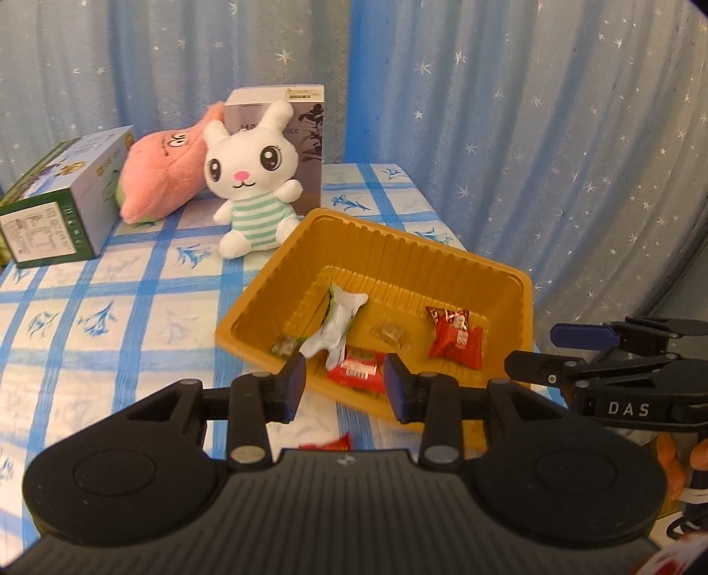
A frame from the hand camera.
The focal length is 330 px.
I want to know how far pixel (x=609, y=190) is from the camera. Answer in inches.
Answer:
25.2 in.
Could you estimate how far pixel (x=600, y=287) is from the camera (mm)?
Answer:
885 mm.
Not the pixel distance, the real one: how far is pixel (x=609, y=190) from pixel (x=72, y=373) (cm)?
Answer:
112.5 cm.
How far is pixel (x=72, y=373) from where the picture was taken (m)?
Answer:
0.272 m.
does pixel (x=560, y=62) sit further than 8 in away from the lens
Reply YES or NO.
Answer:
YES.
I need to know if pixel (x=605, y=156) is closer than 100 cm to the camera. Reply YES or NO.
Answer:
YES.
